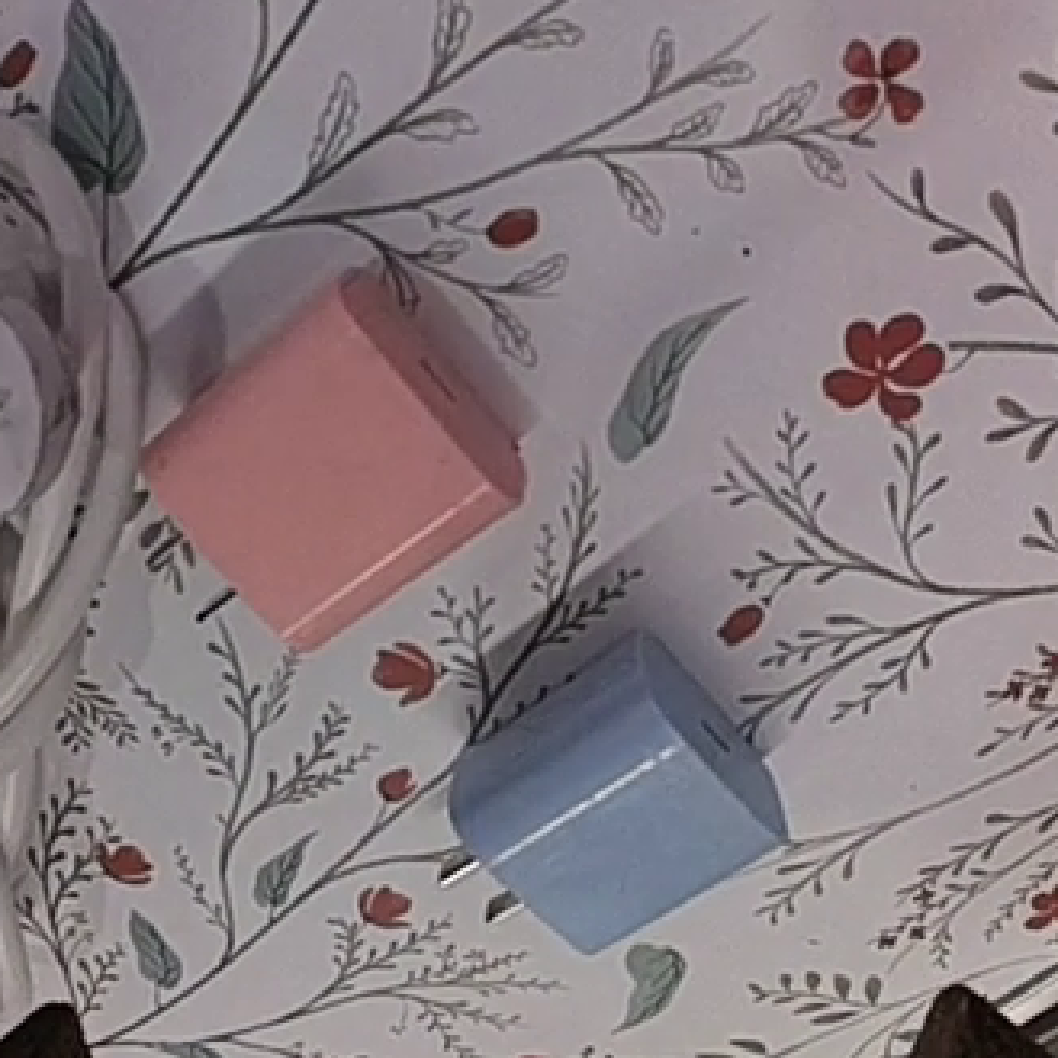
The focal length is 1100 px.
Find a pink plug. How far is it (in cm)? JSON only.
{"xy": [332, 455], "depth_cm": 15.3}
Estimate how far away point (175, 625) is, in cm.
19.6
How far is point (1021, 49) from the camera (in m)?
0.150
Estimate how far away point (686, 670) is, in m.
0.191
